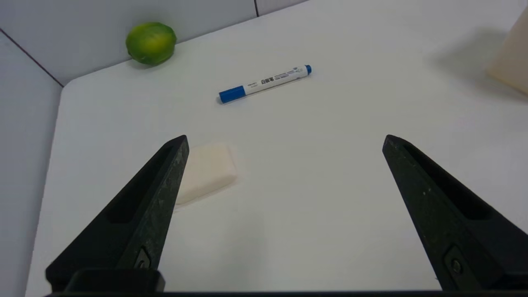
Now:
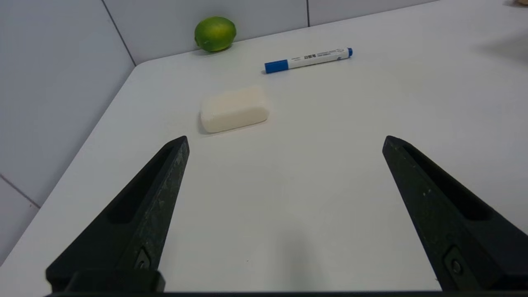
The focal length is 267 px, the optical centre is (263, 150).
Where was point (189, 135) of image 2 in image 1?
hidden
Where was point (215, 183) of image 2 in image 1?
[201, 274]
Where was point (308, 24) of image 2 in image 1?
[257, 14]
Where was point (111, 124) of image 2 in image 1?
[63, 193]
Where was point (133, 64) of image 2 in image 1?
[59, 85]
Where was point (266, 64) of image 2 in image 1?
[221, 94]
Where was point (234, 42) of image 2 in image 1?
[176, 47]
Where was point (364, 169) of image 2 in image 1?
[338, 244]
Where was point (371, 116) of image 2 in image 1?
[338, 169]
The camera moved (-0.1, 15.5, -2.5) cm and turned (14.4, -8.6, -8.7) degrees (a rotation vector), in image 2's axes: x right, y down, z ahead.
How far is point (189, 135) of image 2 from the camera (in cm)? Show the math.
Match in image 1: hidden, so can't triangulate
Estimated depth ≈ 34.7 cm
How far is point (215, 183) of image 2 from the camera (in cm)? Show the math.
Match in image 1: (201, 274)
Lens distortion: small
Without the rotation = (201, 274) rotated by (-14.4, 8.6, 8.7) degrees = (210, 352)
Shift in y = 352 − 183 = 169 px
Pixels from centre = 352 − 150 = 202 px
Depth = (focal length × move down − pixels from centre × move ahead) / shift = (267 × 15.5 − 202 × (-2.5)) / 169 = (4138.5 − (-505)) / 169 = 4643.5 / 169 = 27.5 cm
